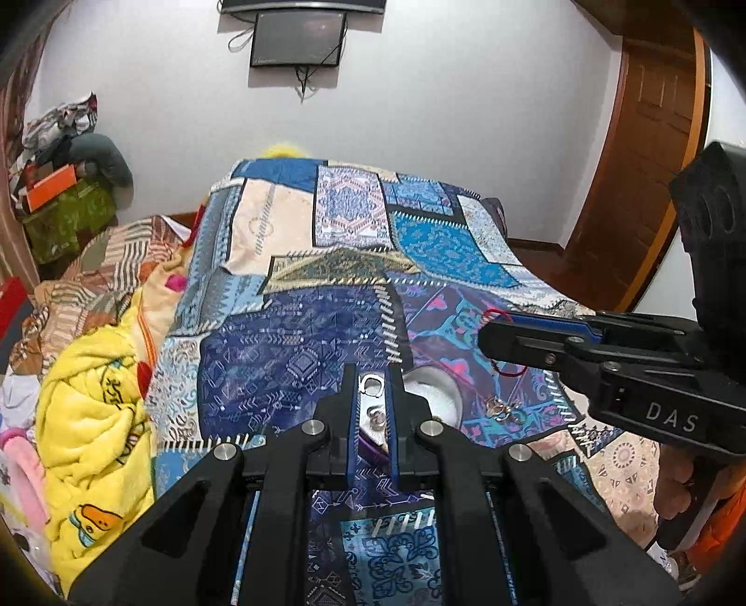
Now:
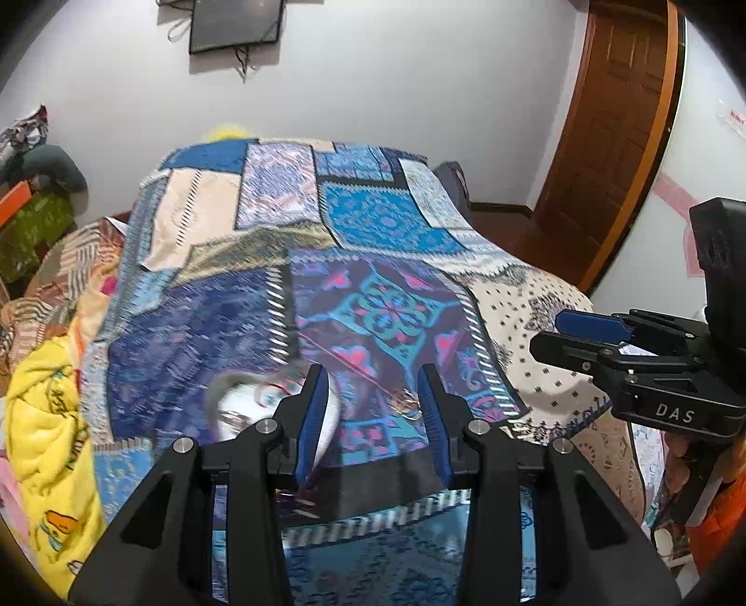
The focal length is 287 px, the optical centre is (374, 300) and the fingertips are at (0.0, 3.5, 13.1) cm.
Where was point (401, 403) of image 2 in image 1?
[492, 407]
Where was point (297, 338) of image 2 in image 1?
[410, 350]
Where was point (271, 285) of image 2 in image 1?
[382, 301]
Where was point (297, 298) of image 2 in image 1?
[406, 315]
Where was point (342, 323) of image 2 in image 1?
[447, 339]
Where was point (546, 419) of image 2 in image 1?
[597, 424]
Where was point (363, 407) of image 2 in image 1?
[467, 409]
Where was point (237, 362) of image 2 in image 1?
[356, 367]
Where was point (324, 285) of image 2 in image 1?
[427, 306]
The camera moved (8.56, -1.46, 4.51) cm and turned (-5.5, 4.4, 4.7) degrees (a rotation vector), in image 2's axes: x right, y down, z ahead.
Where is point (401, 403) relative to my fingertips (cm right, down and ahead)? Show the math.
Same point in image 1: (492, 407)
Lens distortion: too large to triangulate
Depth ≈ 23.7 cm
Right of the camera ≈ 2.4 cm
Down from the camera ≈ 8.9 cm
Offset = (right, down, depth) − fingertips = (2.4, 8.9, 23.7) − (0.0, 3.5, 13.1) = (2.4, 5.4, 10.6) cm
Would closing now pinch that exact spot? no
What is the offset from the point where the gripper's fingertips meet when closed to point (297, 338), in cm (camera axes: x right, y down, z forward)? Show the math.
Same point in image 1: (410, 350)
Lens distortion: small
With the camera's turn undone = (410, 350) rotated by (5.5, -4.4, -4.7) degrees = (390, 320)
Shift in x = 390 − 297 = 93 px
Pixels from centre = 390 − 374 = 16 px
Depth = (focal length × move right − pixels from centre × move ahead) ÷ shift = (287 × 8.56 − 16 × 4.51) ÷ 93 = (2456.72 − 72.16) ÷ 93 = 2384.56 ÷ 93 = 25.6 cm
Right of the camera ≈ -7.1 cm
Down from the camera ≈ 3.5 cm
Offset = (right, down, depth) − fingertips = (-7.1, 3.5, 25.6) − (0.0, 3.5, 13.1) = (-7.1, 0.0, 12.5) cm
Would closing now pinch that exact spot? no
